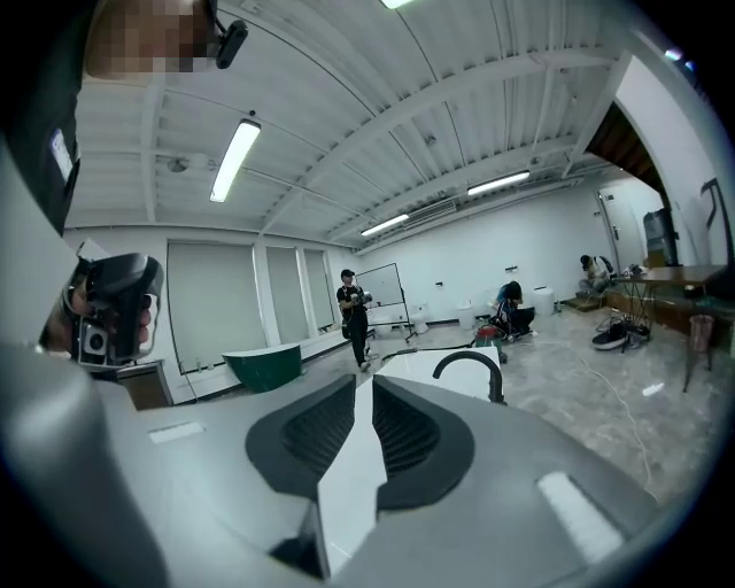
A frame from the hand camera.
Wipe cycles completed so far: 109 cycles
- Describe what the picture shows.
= A fisheye view from a gripper shows a bright white room with several people, a dark green tub, a curved black fixture and a grey, glossy floor.
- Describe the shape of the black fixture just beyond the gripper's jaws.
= A curved, hook-like arch
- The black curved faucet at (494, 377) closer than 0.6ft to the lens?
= no
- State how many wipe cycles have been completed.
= 109 wipe cycles have been completed so far.
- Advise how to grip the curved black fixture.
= Close the jaws gently around its curved neck and avoid forcing it, since it may be fixed in place.
